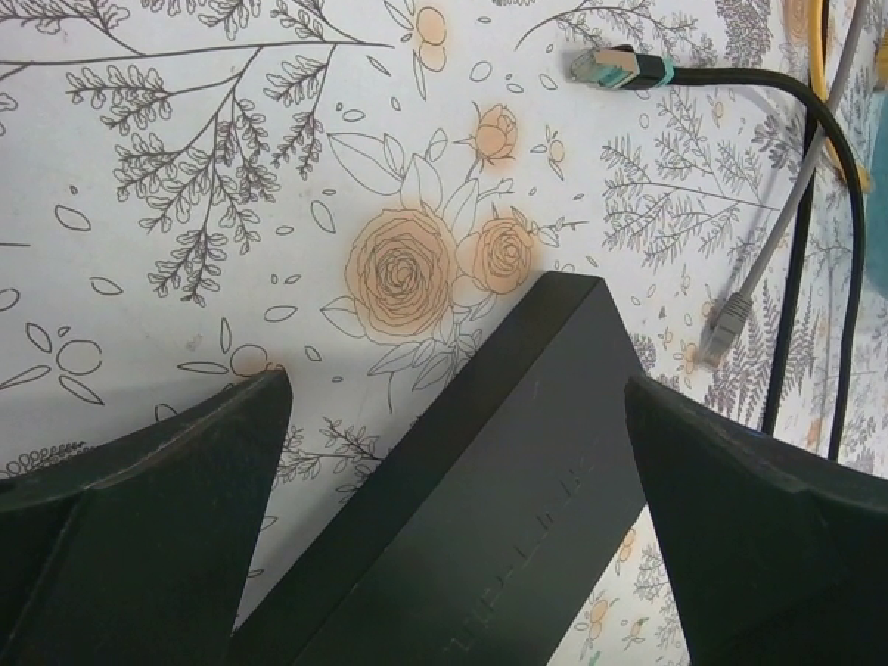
For alignment with the grey plug at (723, 327), the direction of travel is right.
In this image, the switch box at (503, 503) sits on the gripper's right.
For the fingertips to be even with the grey plug at (723, 327), the arm must advance 10 centimeters.
Projected onto the approach axis, the distance from the fingertips to the teal-ringed plug at (605, 64) comes to 12 centimeters.
